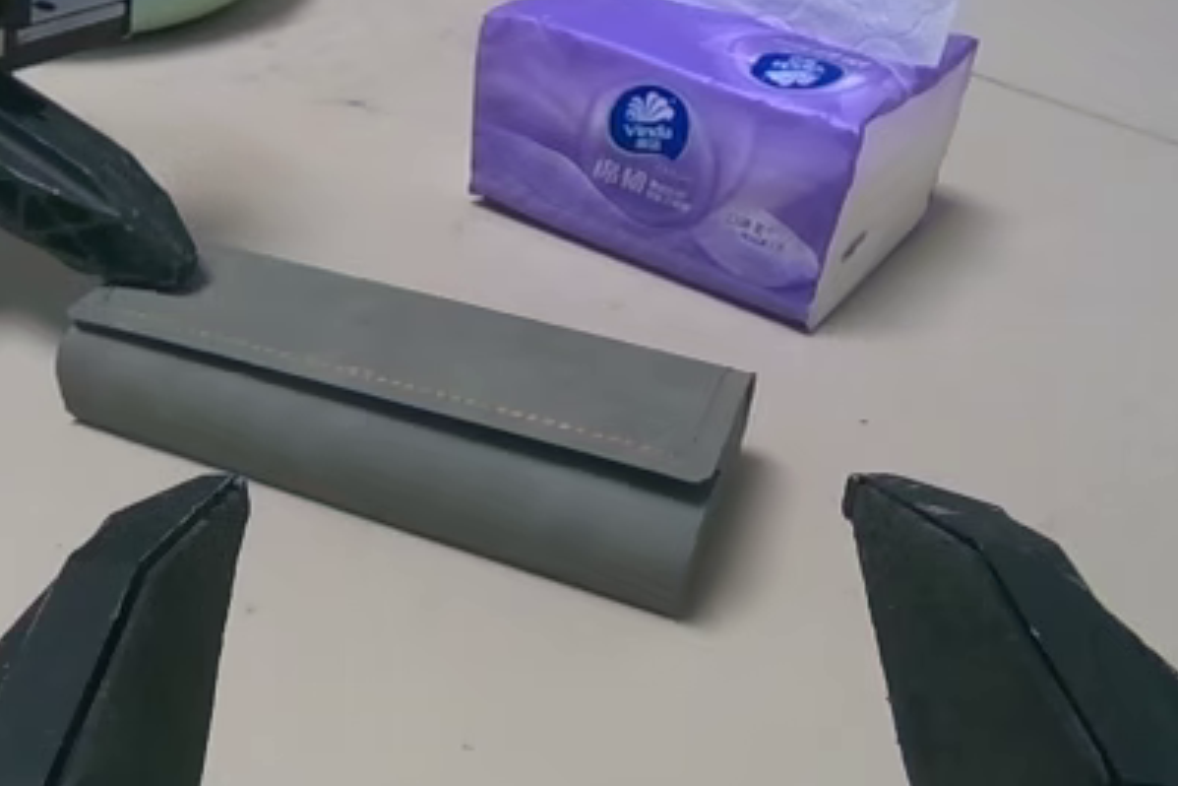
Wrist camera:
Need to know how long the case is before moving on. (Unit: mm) I'd guess 156 millimeters.
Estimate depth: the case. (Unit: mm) Depth: 252 millimeters.
